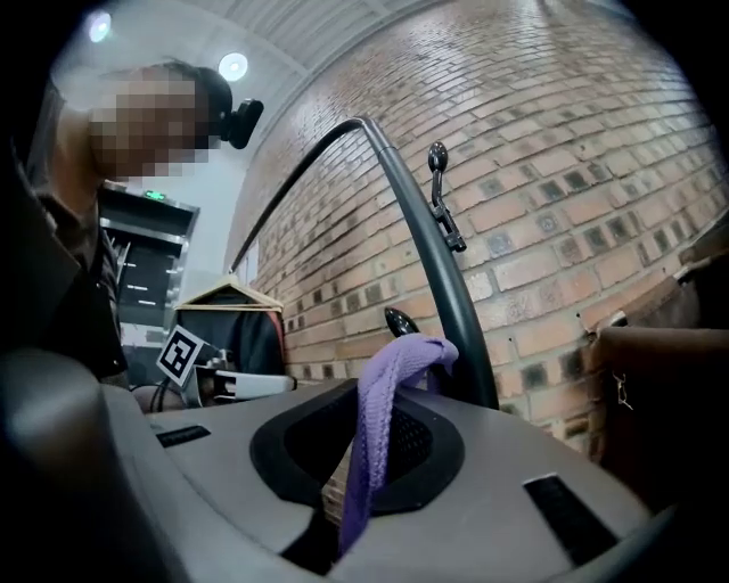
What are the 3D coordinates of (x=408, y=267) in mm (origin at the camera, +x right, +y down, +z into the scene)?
(101, -54, 389)

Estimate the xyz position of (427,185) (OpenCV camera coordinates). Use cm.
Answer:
(16.0, -26.8, 38.4)

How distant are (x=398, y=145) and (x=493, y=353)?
0.635 meters

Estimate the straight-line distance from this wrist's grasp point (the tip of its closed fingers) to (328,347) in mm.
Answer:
438

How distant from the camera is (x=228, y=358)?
9.07 inches

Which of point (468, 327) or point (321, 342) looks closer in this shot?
point (468, 327)

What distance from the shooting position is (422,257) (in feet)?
0.440

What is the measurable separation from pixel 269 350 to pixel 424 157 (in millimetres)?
820

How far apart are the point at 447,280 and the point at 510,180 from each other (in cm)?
37.1

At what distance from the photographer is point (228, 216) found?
2.266 metres

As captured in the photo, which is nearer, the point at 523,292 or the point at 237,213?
the point at 523,292

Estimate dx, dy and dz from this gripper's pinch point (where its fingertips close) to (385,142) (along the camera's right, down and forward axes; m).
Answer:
(0.033, -0.238, 0.070)

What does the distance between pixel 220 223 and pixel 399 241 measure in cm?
306.5

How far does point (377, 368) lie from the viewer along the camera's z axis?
0.311 feet

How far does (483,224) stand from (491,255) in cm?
6.8

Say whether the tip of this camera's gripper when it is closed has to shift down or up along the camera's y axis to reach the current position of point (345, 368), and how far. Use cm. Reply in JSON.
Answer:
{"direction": "down", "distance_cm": 16.7}

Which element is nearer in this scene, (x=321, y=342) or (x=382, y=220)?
(x=382, y=220)

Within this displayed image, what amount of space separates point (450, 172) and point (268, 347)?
806 millimetres

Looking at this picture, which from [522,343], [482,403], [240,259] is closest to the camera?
[482,403]

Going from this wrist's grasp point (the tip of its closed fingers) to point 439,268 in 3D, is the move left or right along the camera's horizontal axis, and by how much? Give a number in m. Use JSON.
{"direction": "right", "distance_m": 0.061}

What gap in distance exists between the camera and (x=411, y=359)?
97mm

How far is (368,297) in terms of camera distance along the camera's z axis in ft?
1.463

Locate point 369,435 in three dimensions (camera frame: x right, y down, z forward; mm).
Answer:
(3, 78, 77)

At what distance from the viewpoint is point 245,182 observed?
2.352 m

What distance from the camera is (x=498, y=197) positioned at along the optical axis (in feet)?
0.924

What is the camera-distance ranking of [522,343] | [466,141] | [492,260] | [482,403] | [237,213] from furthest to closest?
[237,213] → [466,141] → [492,260] → [522,343] → [482,403]

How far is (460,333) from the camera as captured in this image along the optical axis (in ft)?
0.341
